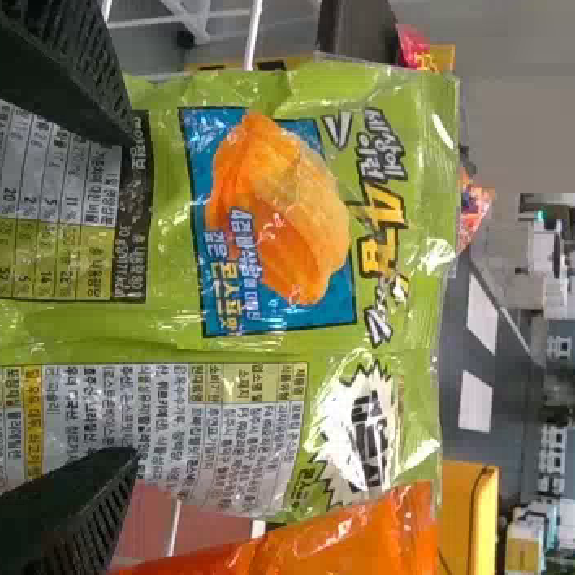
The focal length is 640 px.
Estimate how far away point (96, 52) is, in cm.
13.7
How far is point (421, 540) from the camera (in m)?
0.18
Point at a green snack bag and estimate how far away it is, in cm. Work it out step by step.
Pixel: (210, 296)
Endpoints: (143, 476), (160, 86)
Span in the image = sqrt((160 - 143)**2 + (476 - 86)**2) = 390 px
Actual span ~ 11.0 cm
Distance from the camera = focal length * actual span / span in the image = 640 * 11.0 / 390 = 18.1 cm
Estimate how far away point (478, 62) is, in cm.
156.1
